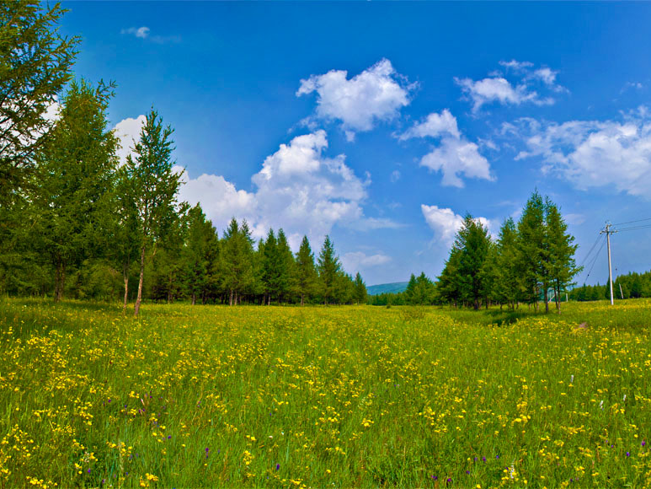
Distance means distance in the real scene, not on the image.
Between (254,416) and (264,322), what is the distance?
1195 centimetres

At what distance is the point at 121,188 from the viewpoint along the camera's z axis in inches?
743

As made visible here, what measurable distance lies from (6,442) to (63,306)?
59.6ft

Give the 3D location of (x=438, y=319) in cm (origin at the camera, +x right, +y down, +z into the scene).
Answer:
(748, 502, 2354)

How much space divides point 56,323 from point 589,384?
1349cm

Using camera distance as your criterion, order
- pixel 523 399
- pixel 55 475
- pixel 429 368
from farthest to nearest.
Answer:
pixel 429 368 > pixel 523 399 > pixel 55 475

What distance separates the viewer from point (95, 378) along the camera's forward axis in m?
5.27

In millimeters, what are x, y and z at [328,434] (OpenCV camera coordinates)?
(15, 2242, 4048)

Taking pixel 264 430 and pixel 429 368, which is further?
pixel 429 368

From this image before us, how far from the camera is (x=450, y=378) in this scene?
629 centimetres

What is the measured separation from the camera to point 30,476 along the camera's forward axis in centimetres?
272

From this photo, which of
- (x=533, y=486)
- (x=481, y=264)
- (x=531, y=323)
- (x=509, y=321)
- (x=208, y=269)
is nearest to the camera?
(x=533, y=486)

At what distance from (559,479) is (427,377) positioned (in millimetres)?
3103

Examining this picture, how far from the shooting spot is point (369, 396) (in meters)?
5.46

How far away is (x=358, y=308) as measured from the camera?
46.8 metres

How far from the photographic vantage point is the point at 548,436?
397 centimetres

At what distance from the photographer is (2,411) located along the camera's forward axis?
3.78 meters

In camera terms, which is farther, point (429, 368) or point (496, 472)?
point (429, 368)

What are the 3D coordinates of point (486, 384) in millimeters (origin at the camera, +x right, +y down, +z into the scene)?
(2823, 2488, 6263)

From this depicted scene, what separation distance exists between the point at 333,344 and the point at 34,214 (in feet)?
60.2

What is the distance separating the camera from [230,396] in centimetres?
523

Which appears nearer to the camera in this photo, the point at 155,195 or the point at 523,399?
the point at 523,399

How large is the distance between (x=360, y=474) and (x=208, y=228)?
4872cm
